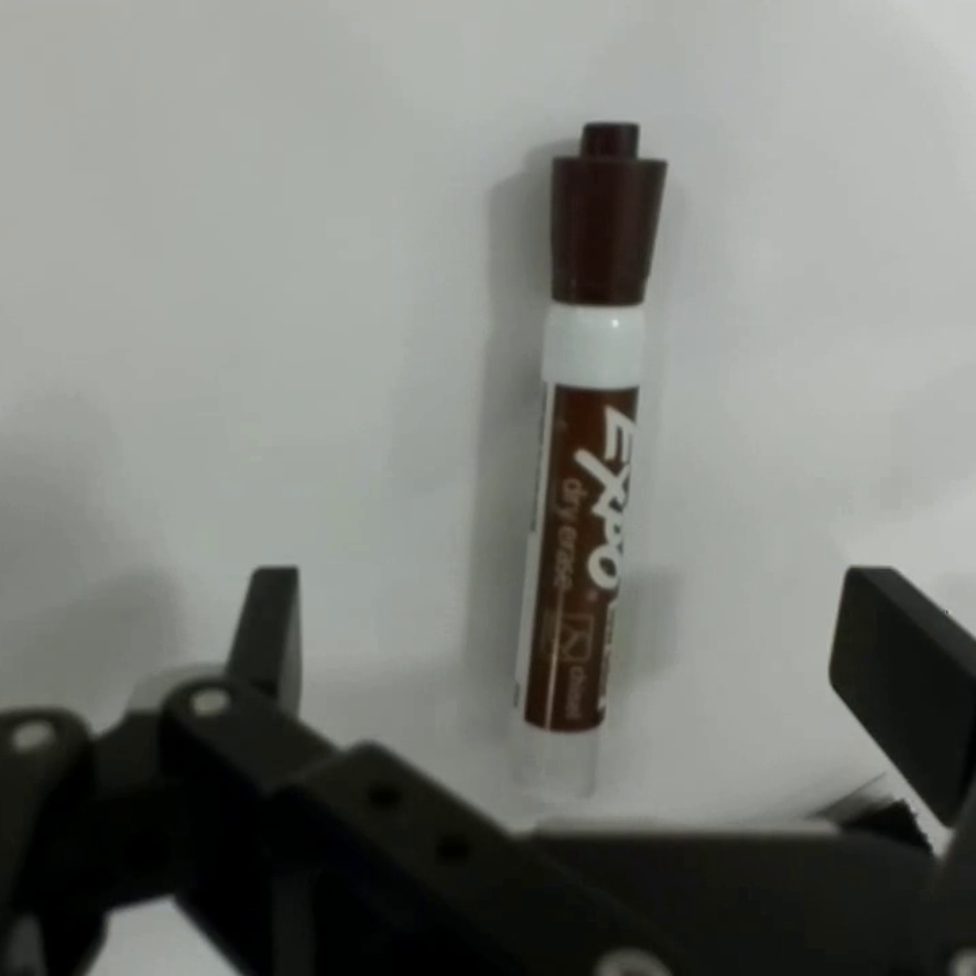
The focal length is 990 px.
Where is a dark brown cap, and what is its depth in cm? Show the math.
Location: (607, 185)
Edges: (605, 304), (609, 122)
Size in the image = √((609 - 605)² + (304 - 122)²) = 182 px
Actual size ≈ 2.9 cm
Depth = focal length × actual size / size in the image = 990 × 2.9 / 182 = 15.8 cm
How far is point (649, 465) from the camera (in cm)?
18.8
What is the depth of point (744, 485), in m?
0.189
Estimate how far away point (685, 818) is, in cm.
21.1
